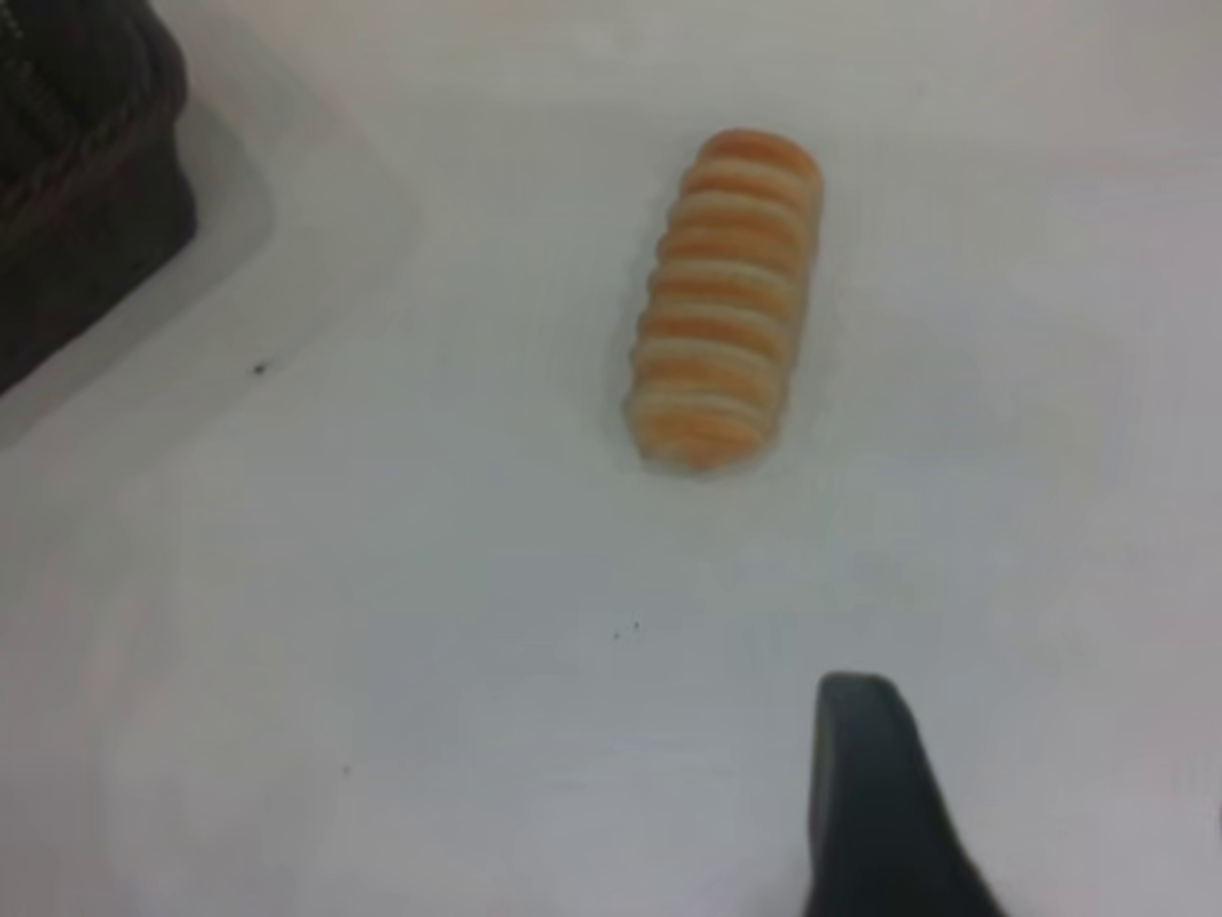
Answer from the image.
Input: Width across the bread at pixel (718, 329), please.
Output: 0.062 meters.
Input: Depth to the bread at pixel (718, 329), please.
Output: 0.446 meters.
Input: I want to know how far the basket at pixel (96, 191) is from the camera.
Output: 0.457 meters.
